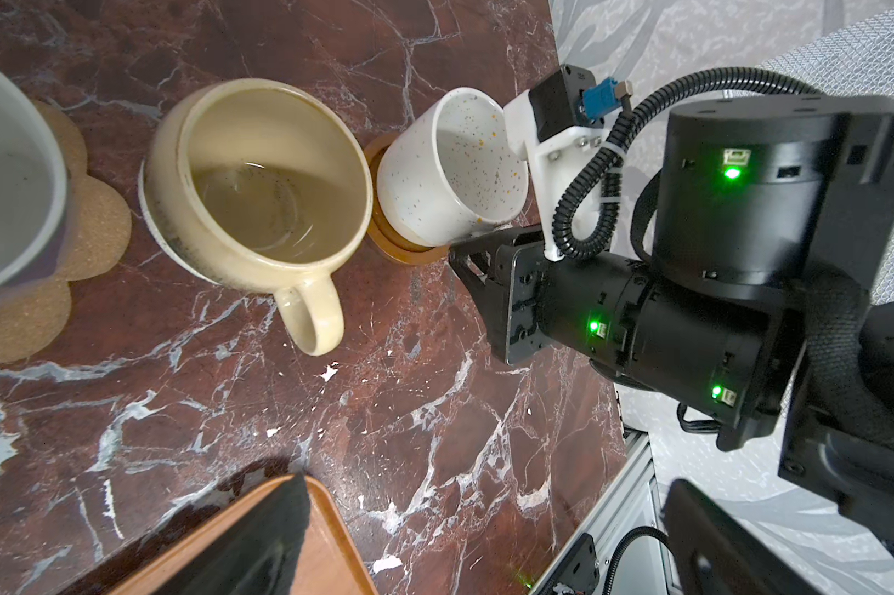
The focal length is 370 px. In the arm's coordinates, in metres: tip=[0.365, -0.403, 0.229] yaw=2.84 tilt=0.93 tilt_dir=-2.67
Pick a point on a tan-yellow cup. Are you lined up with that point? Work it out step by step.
Tan-yellow cup: at (257, 179)
Where the gripper would land if it went straight down: (257, 403)
Gap right in the picture: about -0.012 m
Gap up in the picture: about 0.138 m
Picture right, in the arm's axes = (cos(yaw), sin(yaw)) = (cos(2.84), sin(2.84)) = (-0.955, 0.297)
Picture up, in the arm's axes = (-sin(yaw), cos(yaw)) = (-0.297, -0.955)
Move = gap right * picture right + gap up * picture up = -0.012 * (-0.955, 0.297) + 0.138 * (-0.297, -0.955) = (-0.030, -0.135) m
New position = tip + move = (0.365, -0.403) + (-0.030, -0.135) = (0.335, -0.538) m
Distance to move = sqrt((-0.030)^2 + (-0.135)^2) = 0.138 m
Lined up (within 0.02 m)? 0.138 >= 0.02, so no
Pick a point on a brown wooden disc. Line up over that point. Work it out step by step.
Brown wooden disc: at (384, 235)
Where the gripper would land if it went straight down: (257, 403)
Gap right in the picture: about 0.081 m
Gap up in the picture: about 0.120 m
Picture right, in the arm's axes = (cos(yaw), sin(yaw)) = (cos(2.84), sin(2.84)) = (-0.955, 0.297)
Picture up, in the arm's axes = (-sin(yaw), cos(yaw)) = (-0.297, -0.955)
Move = gap right * picture right + gap up * picture up = 0.081 * (-0.955, 0.297) + 0.120 * (-0.297, -0.955) = (-0.113, -0.091) m
New position = tip + move = (0.365, -0.403) + (-0.113, -0.091) = (0.252, -0.494) m
Distance to move = sqrt((-0.113)^2 + (-0.091)^2) = 0.145 m
Lined up to begin with (within 0.02 m)? 0.145 >= 0.02, so no
